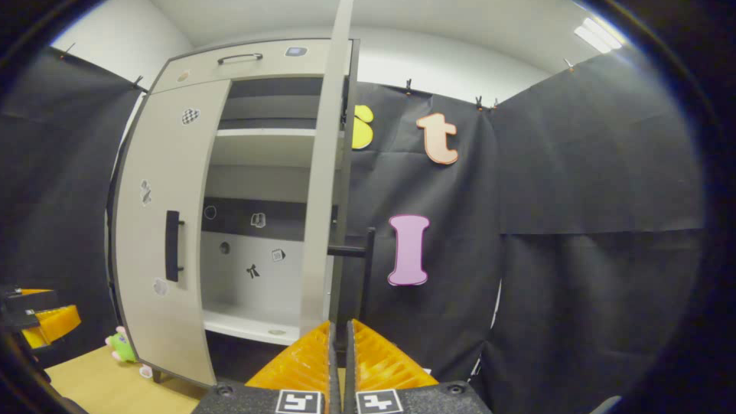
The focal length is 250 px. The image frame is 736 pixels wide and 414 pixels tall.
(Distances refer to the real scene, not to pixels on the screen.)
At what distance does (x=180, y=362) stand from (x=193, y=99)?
2.265 ft

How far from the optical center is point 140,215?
1.113 feet

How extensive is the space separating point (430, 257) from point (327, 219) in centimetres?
85.4

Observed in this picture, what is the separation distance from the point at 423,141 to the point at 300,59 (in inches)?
26.41

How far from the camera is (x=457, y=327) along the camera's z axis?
2.999ft

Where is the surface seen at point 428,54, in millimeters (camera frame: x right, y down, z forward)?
(358, -936, 1054)

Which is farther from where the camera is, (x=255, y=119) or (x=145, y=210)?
(x=255, y=119)

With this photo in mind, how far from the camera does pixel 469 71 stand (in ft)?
3.54

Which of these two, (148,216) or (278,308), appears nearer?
(148,216)

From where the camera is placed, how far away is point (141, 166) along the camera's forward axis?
348 millimetres

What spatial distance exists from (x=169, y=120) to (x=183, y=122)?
0.153ft

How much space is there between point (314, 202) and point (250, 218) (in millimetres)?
604

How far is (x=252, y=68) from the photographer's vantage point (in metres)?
0.41

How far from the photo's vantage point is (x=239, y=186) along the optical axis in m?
0.67

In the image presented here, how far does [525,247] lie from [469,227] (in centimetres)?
26.4

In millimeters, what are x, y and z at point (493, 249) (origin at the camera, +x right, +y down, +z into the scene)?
(552, 193, 957)

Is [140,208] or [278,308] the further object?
[278,308]

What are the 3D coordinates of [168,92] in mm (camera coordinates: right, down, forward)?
(-456, -335, 375)

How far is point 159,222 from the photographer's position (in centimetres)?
34.8

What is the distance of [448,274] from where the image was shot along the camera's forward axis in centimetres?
93.4

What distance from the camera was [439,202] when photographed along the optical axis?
0.95 metres
